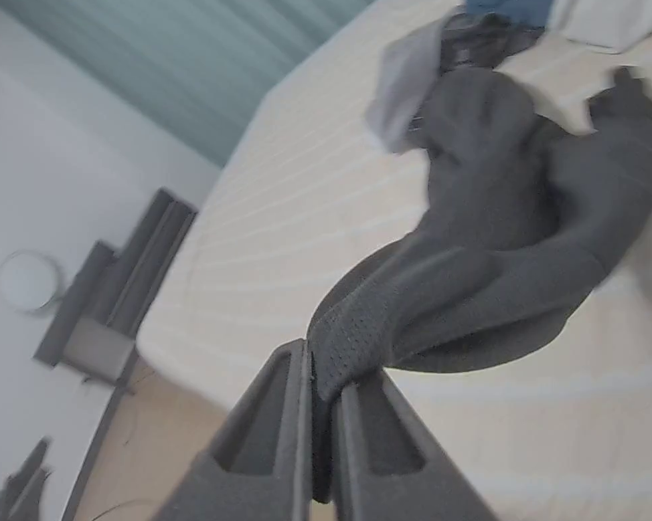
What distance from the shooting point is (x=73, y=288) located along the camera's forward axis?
215.8 centimetres

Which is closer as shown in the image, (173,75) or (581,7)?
(581,7)

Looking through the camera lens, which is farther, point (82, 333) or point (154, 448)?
point (82, 333)

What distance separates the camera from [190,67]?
1.980 meters

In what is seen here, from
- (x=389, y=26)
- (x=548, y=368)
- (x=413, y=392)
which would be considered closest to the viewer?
(x=548, y=368)

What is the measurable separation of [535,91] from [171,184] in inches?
113.86

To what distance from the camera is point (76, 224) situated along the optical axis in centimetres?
250.6

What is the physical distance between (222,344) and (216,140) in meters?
2.355

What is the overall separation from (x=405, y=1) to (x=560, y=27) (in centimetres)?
76.3

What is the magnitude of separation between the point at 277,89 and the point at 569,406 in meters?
1.761

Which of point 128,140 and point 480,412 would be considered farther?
point 128,140

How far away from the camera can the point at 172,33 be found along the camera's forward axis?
173.5 centimetres

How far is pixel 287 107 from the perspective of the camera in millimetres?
1280

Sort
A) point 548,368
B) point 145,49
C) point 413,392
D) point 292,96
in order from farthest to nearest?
1. point 145,49
2. point 292,96
3. point 413,392
4. point 548,368

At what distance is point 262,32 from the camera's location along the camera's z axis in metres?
1.633

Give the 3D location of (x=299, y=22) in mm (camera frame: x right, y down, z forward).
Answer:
(-135, -1236, 1534)

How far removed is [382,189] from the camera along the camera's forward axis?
21.79 inches

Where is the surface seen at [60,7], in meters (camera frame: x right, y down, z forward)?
(-1.951, -1.685, 1.627)

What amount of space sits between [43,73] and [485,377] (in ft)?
10.886

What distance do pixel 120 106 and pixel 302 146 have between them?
246.6 centimetres

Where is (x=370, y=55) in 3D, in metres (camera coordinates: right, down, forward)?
(0.134, -0.571, 0.862)

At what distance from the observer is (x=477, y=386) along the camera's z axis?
310 mm

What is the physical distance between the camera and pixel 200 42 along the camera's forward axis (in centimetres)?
177.5
